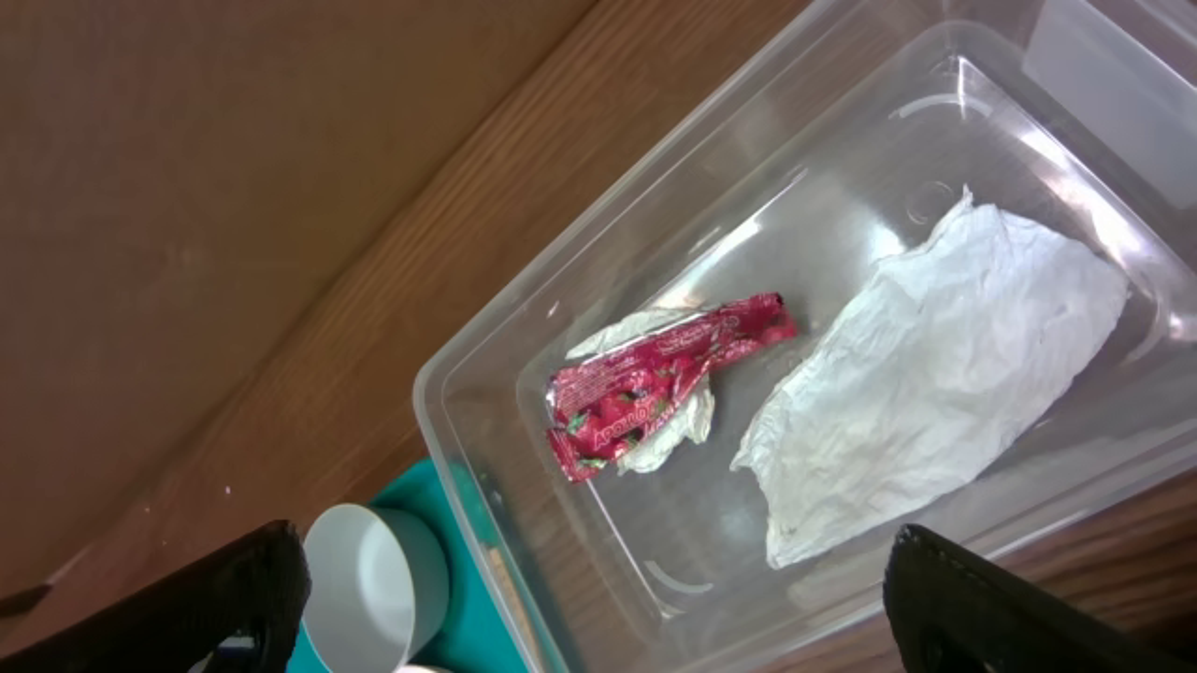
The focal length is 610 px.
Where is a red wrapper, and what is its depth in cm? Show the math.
Position in the image: (618, 395)
Endpoints: (550, 440), (764, 294)
Span in pixels = sqrt((764 - 550)**2 + (440 - 294)**2) = 259 px
True span ~ 13.1 cm
Distance = focal length * true span / span in pixels = 610 * 13.1 / 259 = 30.9 cm
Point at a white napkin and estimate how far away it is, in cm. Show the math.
Position in the image: (969, 329)
Endpoints: (767, 530), (1061, 236)
Span in pixels = sqrt((1061 - 767)**2 + (530 - 236)**2) = 416 px
True span ~ 17.8 cm
Distance = focal length * true span / span in pixels = 610 * 17.8 / 416 = 26.1 cm
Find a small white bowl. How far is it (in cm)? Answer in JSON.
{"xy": [376, 606], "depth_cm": 45.7}
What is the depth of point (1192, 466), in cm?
21.8
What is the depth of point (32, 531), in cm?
64.8
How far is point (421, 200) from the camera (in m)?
0.471
